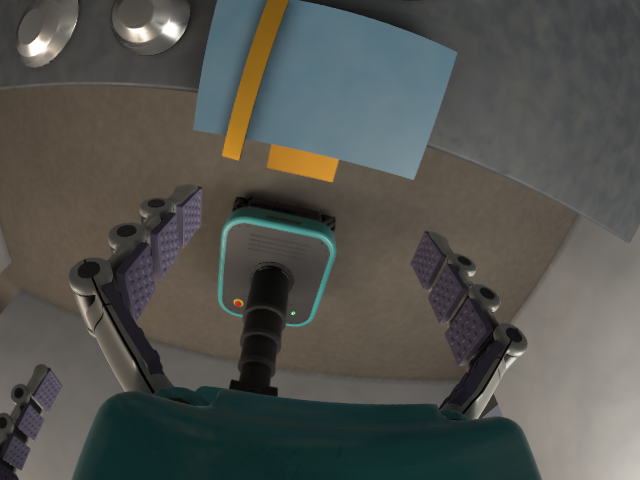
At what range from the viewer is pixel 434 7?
27.1 cm

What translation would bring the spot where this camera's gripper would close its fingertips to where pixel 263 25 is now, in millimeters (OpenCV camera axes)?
(-52, -203, 83)

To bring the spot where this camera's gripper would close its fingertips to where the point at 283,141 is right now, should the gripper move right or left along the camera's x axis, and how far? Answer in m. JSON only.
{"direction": "left", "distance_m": 0.036}

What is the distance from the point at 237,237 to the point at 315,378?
134.1 centimetres

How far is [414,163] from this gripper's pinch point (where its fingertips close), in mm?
220

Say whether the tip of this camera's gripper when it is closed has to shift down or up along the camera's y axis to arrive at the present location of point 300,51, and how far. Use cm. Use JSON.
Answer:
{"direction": "up", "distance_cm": 18.4}

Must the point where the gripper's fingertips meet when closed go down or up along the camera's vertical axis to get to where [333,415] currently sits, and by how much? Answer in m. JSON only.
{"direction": "down", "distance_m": 0.037}

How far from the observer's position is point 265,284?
43.52 inches

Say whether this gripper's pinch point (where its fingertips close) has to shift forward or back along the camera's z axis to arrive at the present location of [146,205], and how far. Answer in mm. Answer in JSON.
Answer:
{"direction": "back", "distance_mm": 42}

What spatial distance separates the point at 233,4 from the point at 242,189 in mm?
1097

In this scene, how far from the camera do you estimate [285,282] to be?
118.0 cm

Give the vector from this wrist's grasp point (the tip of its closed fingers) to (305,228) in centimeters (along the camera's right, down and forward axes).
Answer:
(-5.3, -3.8, 99.2)

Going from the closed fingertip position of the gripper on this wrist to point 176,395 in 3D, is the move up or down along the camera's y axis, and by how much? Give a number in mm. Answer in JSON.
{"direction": "down", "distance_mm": 38}

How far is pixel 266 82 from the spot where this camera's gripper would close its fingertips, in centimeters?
20.5

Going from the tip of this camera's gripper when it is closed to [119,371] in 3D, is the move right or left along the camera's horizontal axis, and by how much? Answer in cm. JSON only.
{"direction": "left", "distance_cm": 4.5}

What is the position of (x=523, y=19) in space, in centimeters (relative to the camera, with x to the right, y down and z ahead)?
(28.7, -31.1, 26.3)

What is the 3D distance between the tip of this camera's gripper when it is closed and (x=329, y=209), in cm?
121.0

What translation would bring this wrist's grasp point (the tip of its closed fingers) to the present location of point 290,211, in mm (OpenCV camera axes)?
(-121, -114, 1090)

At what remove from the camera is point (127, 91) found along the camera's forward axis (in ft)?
3.328

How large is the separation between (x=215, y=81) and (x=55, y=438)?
2.076 m
